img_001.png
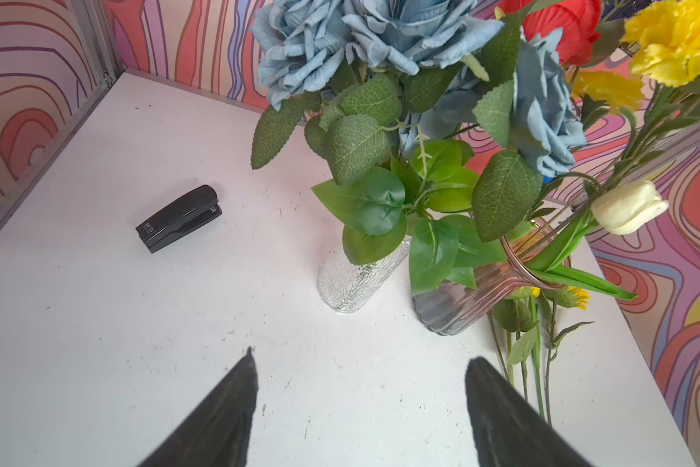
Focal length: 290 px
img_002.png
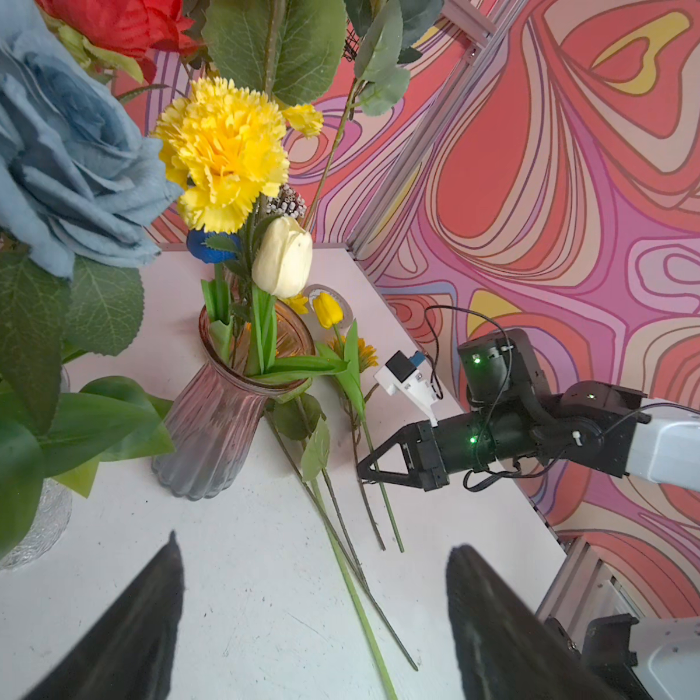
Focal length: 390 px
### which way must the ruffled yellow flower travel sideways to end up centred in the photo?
right

